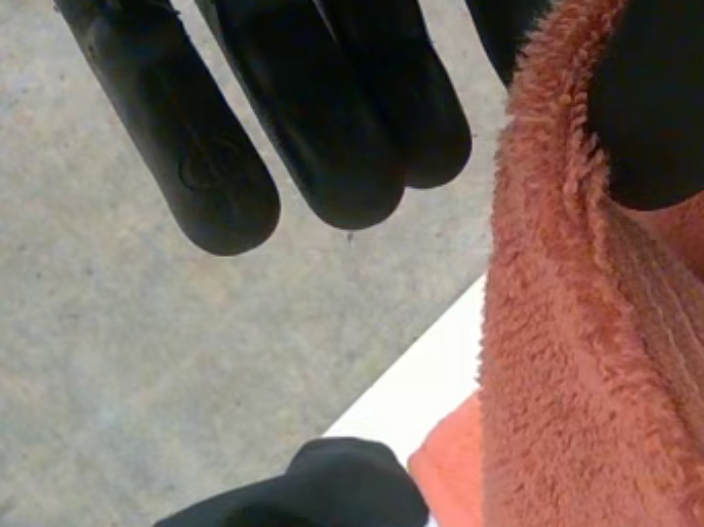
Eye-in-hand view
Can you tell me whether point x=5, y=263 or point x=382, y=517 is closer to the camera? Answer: Should be point x=382, y=517.
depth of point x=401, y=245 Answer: The depth is 65.6 centimetres.
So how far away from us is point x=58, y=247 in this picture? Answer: That's 63.4 centimetres.
